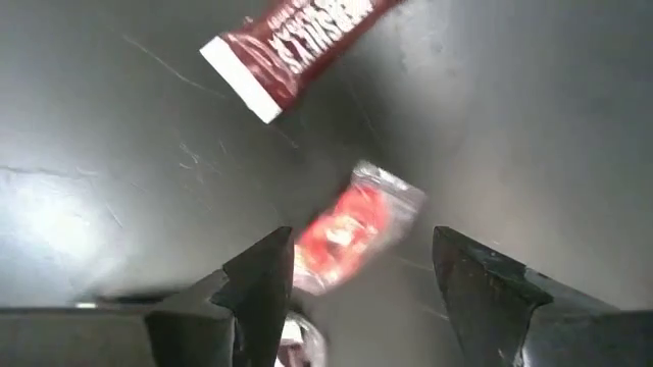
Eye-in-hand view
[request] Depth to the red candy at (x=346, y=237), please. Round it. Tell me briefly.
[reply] 13 cm from the camera.
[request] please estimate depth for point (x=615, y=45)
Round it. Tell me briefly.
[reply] About 12 cm from the camera.
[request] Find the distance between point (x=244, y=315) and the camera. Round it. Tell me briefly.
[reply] Its depth is about 6 cm.
